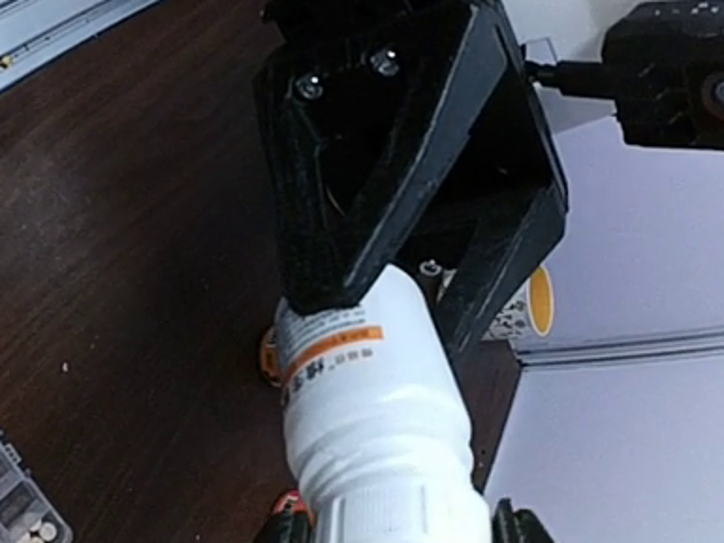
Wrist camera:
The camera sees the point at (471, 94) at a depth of 137 mm.
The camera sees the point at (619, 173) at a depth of 761 mm.
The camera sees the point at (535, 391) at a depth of 967 mm.
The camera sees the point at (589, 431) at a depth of 860 mm.
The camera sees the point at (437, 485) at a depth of 88 mm.
